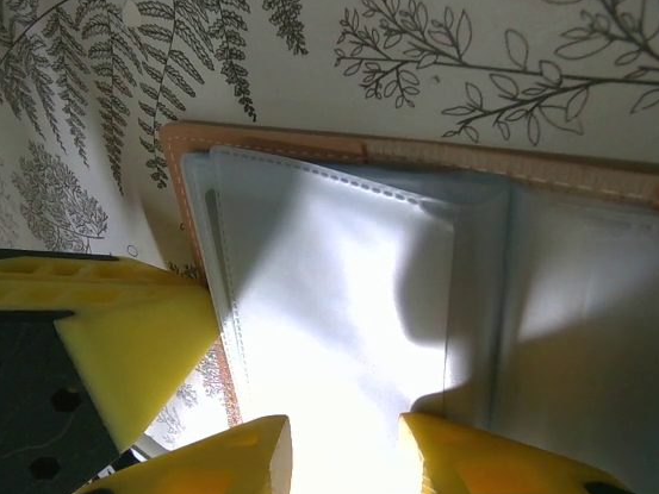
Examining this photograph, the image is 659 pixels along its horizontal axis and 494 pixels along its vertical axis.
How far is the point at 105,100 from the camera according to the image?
129 mm

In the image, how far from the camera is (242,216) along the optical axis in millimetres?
102

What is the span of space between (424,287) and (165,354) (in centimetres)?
7.1

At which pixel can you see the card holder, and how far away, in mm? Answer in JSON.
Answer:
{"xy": [458, 155], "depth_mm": 74}

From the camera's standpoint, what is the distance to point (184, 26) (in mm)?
100

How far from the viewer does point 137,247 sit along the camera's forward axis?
0.15 meters

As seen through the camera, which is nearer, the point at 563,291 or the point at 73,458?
the point at 563,291

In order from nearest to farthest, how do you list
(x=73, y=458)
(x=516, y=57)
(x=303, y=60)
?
(x=516, y=57) < (x=303, y=60) < (x=73, y=458)

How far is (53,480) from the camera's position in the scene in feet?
0.35

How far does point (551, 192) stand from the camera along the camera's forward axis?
66mm

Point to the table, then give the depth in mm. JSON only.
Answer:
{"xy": [493, 22], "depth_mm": 63}

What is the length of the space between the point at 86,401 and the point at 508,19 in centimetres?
11.0

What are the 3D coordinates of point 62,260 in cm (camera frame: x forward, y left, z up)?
(13.5, 7.7, -0.4)

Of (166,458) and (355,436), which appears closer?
(166,458)

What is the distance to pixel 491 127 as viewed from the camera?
0.227ft

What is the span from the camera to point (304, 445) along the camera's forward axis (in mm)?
131

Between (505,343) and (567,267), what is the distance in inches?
0.75

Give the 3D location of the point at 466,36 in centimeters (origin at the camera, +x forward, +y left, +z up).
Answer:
(6.6, -2.0, 3.0)

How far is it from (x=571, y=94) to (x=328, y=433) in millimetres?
95
